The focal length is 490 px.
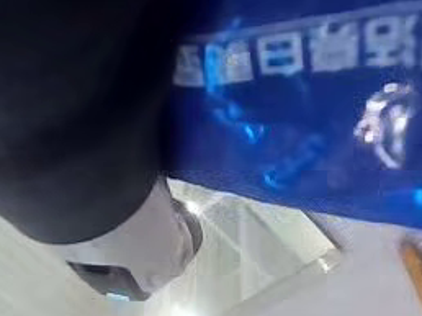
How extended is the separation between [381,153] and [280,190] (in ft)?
0.053

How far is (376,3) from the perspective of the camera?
61mm

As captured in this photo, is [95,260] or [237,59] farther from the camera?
[95,260]

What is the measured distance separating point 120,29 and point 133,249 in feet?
0.162

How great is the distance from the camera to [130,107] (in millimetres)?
74

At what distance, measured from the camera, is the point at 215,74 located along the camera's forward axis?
0.074 metres

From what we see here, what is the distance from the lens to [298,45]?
0.067m

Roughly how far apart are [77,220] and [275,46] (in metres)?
0.044

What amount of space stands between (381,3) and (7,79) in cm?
4.5

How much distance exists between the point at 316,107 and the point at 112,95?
1.11 inches

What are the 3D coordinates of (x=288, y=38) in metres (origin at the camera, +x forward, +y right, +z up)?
(0.067, 0.010, 0.015)

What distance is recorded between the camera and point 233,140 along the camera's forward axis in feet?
0.256

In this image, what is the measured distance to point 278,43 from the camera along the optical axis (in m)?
0.068

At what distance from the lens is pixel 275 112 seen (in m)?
0.073

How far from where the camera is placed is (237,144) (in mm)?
78

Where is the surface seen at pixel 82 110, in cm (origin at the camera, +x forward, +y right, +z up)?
(6.8, -1.8, 0.7)

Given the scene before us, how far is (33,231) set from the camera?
0.287 feet

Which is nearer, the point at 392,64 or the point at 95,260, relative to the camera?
the point at 392,64

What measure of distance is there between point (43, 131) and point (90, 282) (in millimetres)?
51

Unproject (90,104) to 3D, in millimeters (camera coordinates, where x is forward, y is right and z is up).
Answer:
(68, -17, 8)
